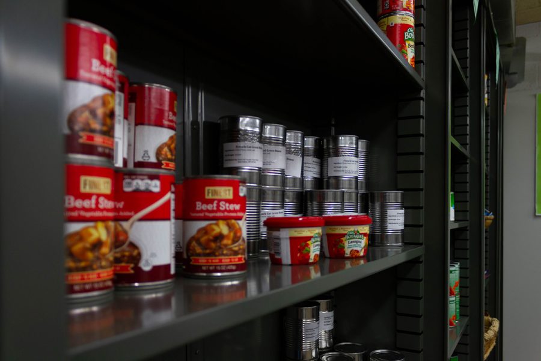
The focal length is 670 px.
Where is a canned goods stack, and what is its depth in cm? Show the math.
Position in the image: (244, 166)
Endpoints: (237, 115), (256, 256)
Size in the image = sqrt((256 - 237)^2 + (256 - 115)^2) = 142 px
Actual size ≈ 20.3 cm
Distance from the camera = focal length * actual size / size in the image = 670 * 20.3 / 142 = 95.8 cm
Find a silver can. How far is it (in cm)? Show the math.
Position in the image: (252, 220)
Endpoints: (252, 257), (253, 185)
Size in the image = sqrt((253 - 252)^2 + (257 - 185)^2) = 72 px
Actual size ≈ 10.2 cm
Distance from the camera = focal length * actual size / size in the image = 670 * 10.2 / 72 = 94.9 cm
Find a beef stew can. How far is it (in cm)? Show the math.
Position in the image: (89, 91)
Endpoints: (88, 22), (90, 158)
Size in the image = sqrt((90 - 88)^2 + (158 - 22)^2) = 136 px
Actual size ≈ 13.0 cm
Distance from the camera = focal length * actual size / size in the image = 670 * 13.0 / 136 = 64.0 cm
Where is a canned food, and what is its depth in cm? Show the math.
Position in the image: (89, 228)
Endpoints: (88, 296), (89, 162)
Size in the image = sqrt((89 - 88)^2 + (296 - 162)^2) = 134 px
Actual size ≈ 12.9 cm
Distance from the camera = focal length * actual size / size in the image = 670 * 12.9 / 134 = 64.5 cm
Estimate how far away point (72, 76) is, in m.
0.637
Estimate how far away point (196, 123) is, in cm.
101.2
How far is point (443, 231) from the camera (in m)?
1.276
